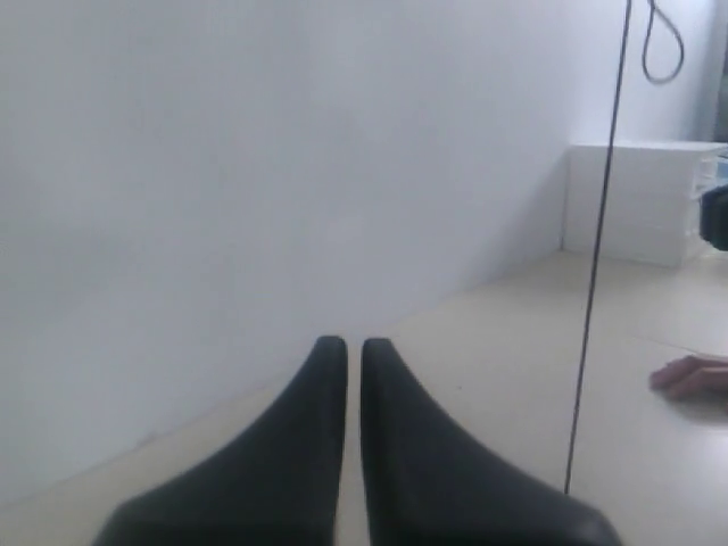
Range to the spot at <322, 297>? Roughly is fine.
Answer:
It's roughly 27 inches from the lens.
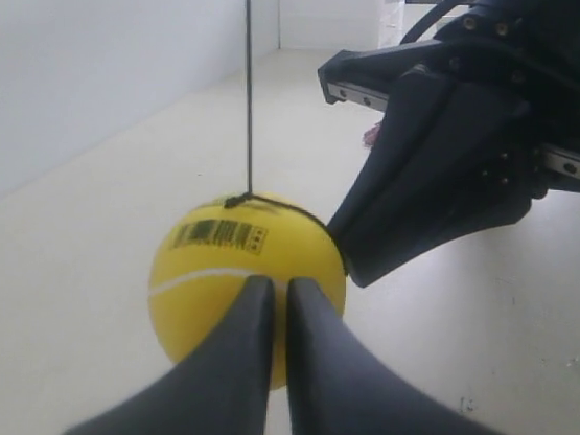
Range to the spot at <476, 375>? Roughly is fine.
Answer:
It's roughly 13 inches from the lens.
